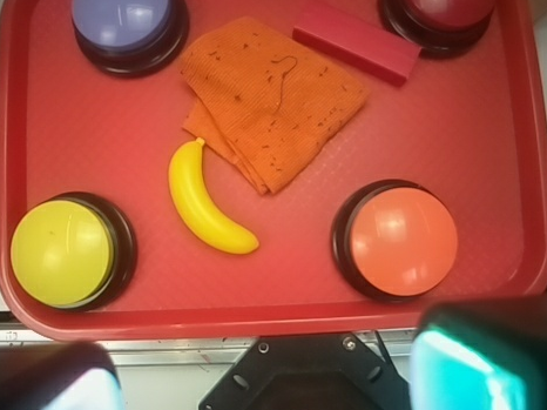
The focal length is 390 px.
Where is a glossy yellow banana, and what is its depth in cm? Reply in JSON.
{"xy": [194, 202], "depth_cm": 25.6}
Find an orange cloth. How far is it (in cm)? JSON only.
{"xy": [272, 98], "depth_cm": 25.7}
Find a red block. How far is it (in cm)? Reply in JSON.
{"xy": [357, 41], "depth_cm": 27.0}
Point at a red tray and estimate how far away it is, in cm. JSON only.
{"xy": [478, 163], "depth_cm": 28.7}
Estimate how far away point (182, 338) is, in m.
0.279
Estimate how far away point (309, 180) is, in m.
0.283
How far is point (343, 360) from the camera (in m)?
0.267
